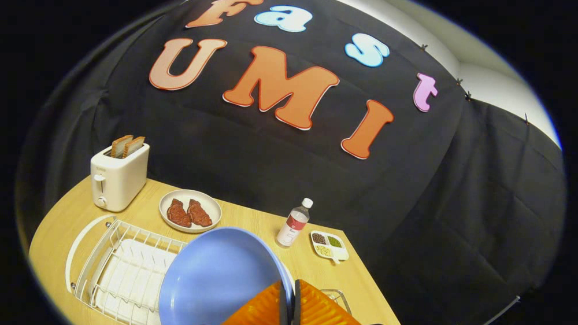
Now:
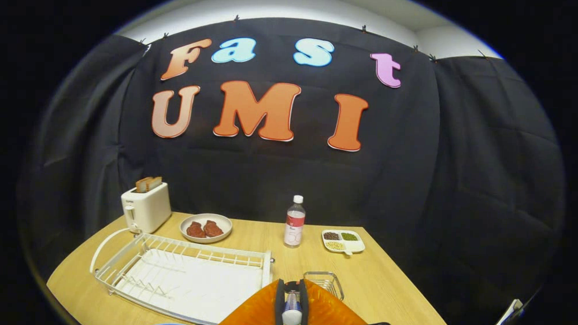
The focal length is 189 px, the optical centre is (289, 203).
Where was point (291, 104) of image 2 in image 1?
[322, 94]
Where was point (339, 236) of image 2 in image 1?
[326, 240]
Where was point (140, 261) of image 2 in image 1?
[114, 259]
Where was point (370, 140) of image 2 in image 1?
[379, 153]
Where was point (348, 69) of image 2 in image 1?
[391, 79]
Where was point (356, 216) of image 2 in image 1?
[338, 218]
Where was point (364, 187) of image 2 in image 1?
[355, 194]
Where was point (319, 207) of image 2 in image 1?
hidden
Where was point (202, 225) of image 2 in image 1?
[184, 205]
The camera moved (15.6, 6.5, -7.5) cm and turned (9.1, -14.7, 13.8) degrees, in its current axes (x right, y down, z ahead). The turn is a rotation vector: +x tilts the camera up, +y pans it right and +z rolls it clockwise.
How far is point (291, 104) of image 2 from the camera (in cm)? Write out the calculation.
Same point in image 1: (322, 94)
Lens distortion: too large to triangulate
Estimated depth ≈ 67.0 cm
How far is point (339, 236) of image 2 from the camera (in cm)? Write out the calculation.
Same point in image 1: (326, 240)
Lens distortion: too large to triangulate
Estimated depth ≈ 65.6 cm
